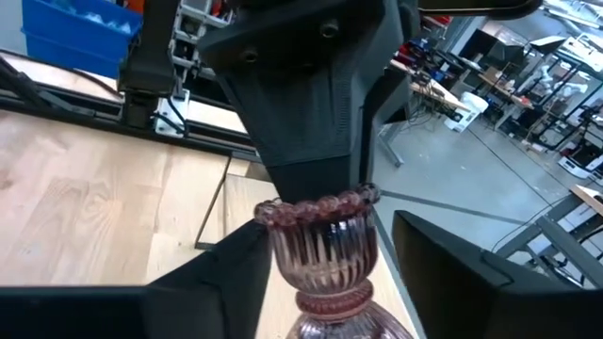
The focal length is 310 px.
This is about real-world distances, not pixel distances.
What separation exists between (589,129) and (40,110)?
7.02 m

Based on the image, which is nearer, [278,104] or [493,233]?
[278,104]

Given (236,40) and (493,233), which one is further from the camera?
(493,233)

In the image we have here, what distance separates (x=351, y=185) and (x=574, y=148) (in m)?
6.97

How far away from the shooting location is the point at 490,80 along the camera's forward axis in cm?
523.3

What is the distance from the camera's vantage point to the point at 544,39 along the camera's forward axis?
4.83m

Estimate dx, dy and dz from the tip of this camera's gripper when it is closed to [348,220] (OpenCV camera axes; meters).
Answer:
(0.003, -0.004, -0.019)

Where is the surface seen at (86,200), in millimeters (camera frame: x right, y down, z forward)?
(-309, 42, 425)

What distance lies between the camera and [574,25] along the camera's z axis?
471.0 centimetres

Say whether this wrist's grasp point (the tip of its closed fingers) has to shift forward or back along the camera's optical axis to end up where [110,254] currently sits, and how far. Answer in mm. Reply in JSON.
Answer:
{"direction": "forward", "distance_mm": 276}

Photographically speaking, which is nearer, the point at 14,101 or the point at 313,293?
the point at 313,293

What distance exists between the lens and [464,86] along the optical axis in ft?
16.70

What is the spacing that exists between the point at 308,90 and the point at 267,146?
22mm

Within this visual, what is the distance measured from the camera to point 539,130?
535.9 cm

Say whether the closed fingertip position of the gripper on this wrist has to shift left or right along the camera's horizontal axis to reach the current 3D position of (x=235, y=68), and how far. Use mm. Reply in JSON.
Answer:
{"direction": "left", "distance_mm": 33}

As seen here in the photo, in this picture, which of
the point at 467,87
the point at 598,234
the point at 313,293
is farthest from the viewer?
the point at 467,87

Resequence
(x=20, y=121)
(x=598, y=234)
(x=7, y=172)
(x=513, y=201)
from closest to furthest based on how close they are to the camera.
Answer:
(x=7, y=172) < (x=20, y=121) < (x=598, y=234) < (x=513, y=201)

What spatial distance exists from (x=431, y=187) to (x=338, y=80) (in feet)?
10.26

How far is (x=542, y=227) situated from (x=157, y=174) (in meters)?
2.60

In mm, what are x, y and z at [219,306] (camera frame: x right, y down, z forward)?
(-16, 25, 56)

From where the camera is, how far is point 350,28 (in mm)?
85

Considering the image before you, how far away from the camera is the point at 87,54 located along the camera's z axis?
2.00m

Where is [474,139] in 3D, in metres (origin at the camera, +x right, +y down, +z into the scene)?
(2.821, -0.512, 4.960)

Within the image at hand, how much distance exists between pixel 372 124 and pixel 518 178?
17.268 ft

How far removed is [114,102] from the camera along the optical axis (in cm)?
57.5

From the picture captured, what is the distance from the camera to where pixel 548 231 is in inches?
83.57

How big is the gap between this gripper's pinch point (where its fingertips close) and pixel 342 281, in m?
0.03
